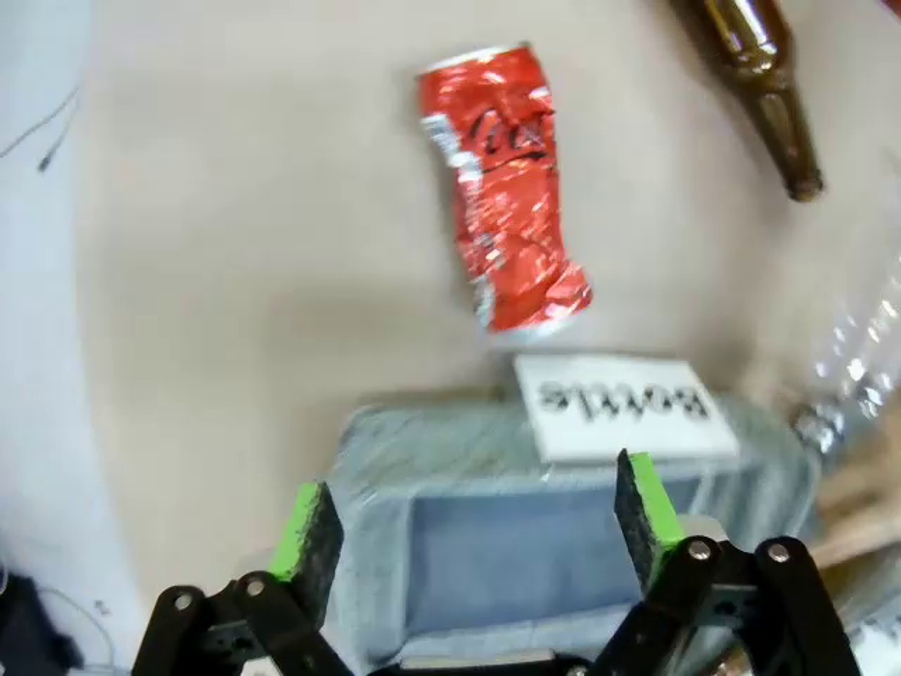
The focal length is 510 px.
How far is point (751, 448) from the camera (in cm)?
24.0
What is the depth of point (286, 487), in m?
0.273
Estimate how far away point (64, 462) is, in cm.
24.0
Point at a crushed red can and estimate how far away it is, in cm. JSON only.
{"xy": [486, 106], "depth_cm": 18.2}
